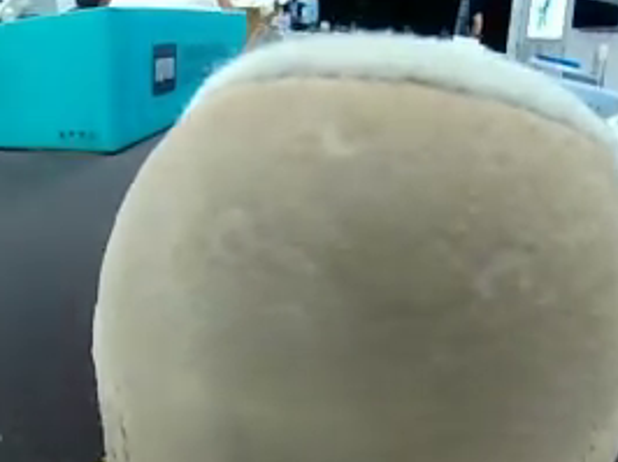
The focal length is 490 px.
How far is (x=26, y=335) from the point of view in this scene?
186 millimetres

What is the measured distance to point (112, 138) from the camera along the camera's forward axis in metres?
0.44

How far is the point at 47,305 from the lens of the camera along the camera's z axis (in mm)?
209

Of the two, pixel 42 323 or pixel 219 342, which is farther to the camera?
pixel 42 323

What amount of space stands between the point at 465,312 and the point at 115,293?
40 millimetres

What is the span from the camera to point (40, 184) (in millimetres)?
362

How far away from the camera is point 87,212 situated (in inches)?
12.35

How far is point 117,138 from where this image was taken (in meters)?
0.44

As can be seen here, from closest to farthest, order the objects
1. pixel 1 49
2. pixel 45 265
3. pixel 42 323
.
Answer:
pixel 42 323
pixel 45 265
pixel 1 49

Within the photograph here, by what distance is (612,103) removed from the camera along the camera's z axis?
1864 millimetres

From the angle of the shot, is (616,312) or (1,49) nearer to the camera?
(616,312)

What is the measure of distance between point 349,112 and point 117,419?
0.05 meters

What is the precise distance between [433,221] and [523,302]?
13mm

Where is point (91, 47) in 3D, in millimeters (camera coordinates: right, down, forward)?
(-202, -170, 400)

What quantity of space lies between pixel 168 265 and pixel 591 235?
0.04 meters

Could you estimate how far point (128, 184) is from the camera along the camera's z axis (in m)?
0.37

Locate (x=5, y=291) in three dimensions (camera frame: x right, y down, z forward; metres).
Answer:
(-0.156, 0.027, 0.216)

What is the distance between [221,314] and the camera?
0.05 m

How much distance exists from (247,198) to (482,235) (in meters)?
0.02

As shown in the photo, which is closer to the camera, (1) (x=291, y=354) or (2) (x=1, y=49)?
(1) (x=291, y=354)

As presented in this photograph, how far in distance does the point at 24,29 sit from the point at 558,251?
1.696ft

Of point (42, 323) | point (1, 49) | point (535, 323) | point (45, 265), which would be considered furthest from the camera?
point (1, 49)

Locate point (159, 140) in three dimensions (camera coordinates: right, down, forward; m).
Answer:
(-0.158, -0.096, 0.496)
